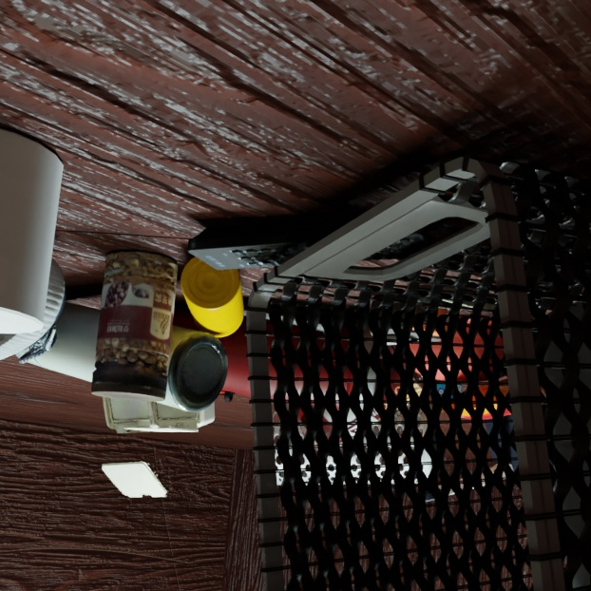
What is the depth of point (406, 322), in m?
0.71
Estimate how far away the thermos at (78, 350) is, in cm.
76.4
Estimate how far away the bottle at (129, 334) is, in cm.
65.6
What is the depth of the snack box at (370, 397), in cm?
87.7
